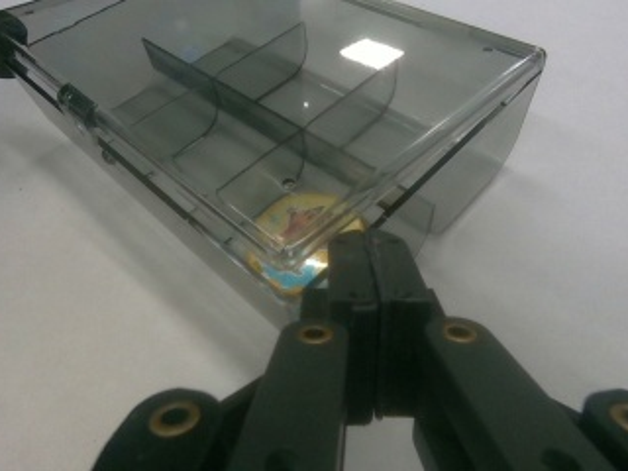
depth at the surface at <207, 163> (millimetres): 195
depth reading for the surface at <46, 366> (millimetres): 148
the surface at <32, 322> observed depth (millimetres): 159
